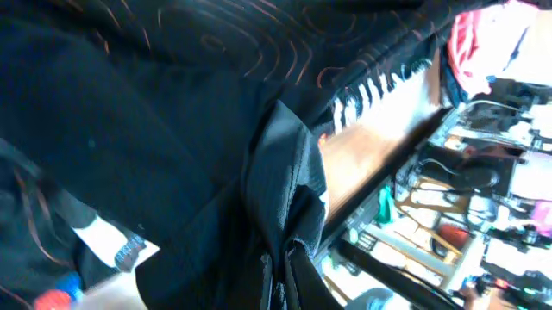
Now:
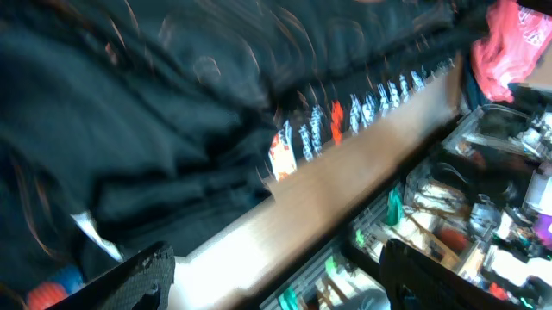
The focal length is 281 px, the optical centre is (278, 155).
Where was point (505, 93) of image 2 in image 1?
[483, 85]
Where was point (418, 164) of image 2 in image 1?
[407, 161]
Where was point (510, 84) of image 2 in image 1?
[488, 77]
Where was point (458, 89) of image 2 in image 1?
[438, 86]
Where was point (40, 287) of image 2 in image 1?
[46, 294]
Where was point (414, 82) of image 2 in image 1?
[393, 81]
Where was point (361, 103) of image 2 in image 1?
[343, 104]
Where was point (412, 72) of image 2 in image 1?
[390, 72]
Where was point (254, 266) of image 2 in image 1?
hidden
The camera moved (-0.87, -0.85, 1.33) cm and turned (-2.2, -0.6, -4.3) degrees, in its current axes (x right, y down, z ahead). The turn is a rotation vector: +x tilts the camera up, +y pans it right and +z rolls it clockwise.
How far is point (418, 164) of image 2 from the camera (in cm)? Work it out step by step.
Match in image 1: (407, 161)
Lens distortion: small
With the camera's turn undone = (407, 161) rotated by (2.2, 0.6, 4.3) degrees = (410, 160)
Parallax in x = 410 - 418 = -8 px, too small to triangulate
Depth ~ 47.1 cm
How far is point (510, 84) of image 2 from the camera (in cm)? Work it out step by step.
Match in image 1: (488, 77)
Lens distortion: small
With the camera's turn undone = (488, 77) rotated by (2.2, 0.6, 4.3) degrees = (501, 81)
Parallax in x = 501 - 510 = -9 px, too small to triangulate
Depth ~ 56.0 cm
